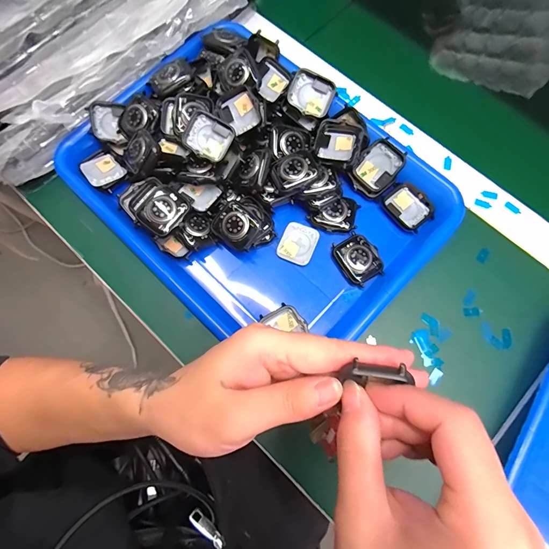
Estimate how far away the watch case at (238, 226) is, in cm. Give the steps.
Opposite edges: (218, 211), (252, 244)
Physical span ≈ 4.4 cm
Apparent span = √((252 - 218)² + (244 - 211)²) = 47 px
Focal length ≈ 330 px
Distance from the camera = focal length · physical span / apparent span = 330 · 4.4 / 47 = 30.9 cm
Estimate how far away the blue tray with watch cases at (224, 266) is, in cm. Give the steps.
Opposite edges: (57, 173), (464, 207)
Physical span ≈ 39.1 cm
Apparent span = √((464 - 57)² + (207 - 173)²) = 408 px
Distance from the camera = focal length · physical span / apparent span = 330 · 39.1 / 408 = 31.6 cm
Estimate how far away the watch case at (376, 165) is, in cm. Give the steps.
Opposite edges: (394, 145), (359, 192)
Physical span ≈ 5.7 cm
Apparent span = √((394 - 359)² + (192 - 145)²) = 59 px
Distance from the camera = focal length · physical span / apparent span = 330 · 5.7 / 59 = 31.9 cm
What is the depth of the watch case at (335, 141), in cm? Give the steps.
Opposite edges: (315, 137), (360, 150)
Physical span ≈ 4.4 cm
Apparent span = √((360 - 315)² + (150 - 137)²) = 47 px
Distance from the camera = focal length · physical span / apparent span = 330 · 4.4 / 47 = 30.9 cm
